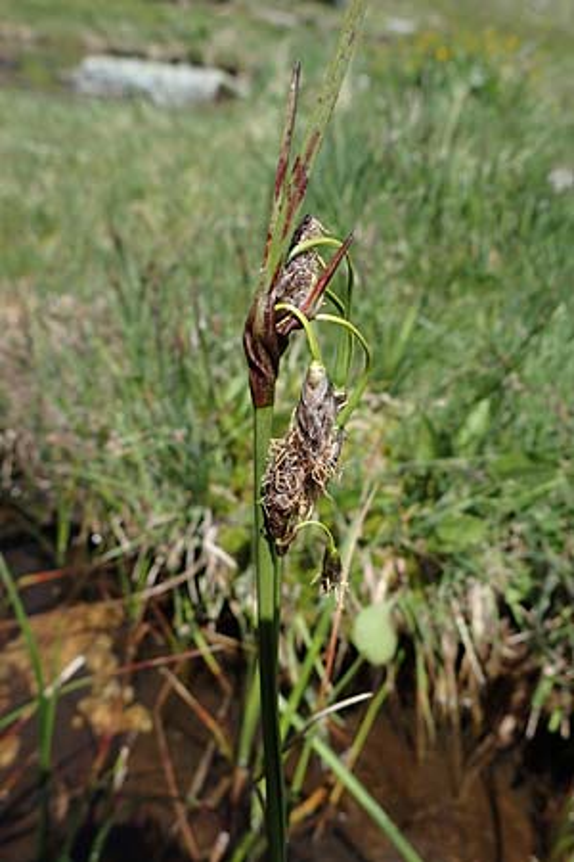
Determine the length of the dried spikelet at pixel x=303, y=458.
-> 2 cm
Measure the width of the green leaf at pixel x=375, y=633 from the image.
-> 1 cm
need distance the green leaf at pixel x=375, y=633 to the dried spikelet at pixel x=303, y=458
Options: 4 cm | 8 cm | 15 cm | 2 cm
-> 15 cm
